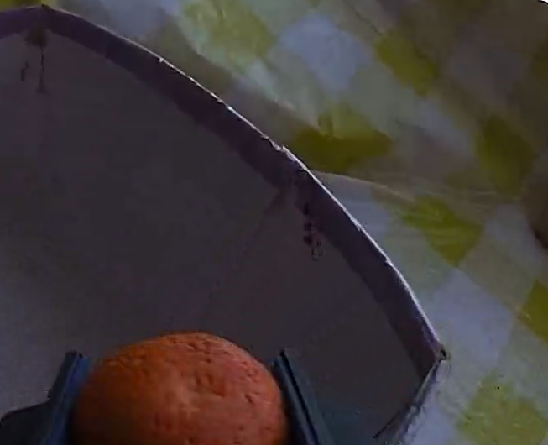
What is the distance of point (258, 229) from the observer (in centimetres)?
19.5

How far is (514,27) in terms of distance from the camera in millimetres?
391

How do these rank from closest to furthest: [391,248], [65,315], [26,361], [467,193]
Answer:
[26,361] → [65,315] → [391,248] → [467,193]

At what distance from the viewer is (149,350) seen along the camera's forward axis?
0.096 meters

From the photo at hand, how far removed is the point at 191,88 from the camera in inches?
7.82

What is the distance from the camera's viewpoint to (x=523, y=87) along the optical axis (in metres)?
0.406

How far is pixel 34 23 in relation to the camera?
0.225m

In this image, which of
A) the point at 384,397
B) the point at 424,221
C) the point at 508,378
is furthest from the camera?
the point at 424,221

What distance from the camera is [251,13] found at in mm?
347

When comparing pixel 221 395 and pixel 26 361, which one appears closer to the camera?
pixel 221 395

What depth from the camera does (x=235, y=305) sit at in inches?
8.44

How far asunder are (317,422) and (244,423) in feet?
0.044

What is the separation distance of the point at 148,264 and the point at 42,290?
57 mm

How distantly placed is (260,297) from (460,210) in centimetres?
25.3

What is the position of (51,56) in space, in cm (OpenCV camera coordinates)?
(-11.1, -8.6, 23.8)

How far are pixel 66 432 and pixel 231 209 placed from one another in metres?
0.127

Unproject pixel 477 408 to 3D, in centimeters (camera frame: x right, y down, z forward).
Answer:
(12.1, 10.4, 27.1)

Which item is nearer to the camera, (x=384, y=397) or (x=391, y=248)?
(x=384, y=397)

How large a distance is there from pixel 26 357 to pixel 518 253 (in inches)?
14.10

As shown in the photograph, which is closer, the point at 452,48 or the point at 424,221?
the point at 424,221

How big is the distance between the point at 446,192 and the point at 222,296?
0.255 m

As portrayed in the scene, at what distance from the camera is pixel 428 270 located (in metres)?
0.341

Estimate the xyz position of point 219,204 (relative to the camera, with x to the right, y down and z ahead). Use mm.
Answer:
(-22, -7, 206)
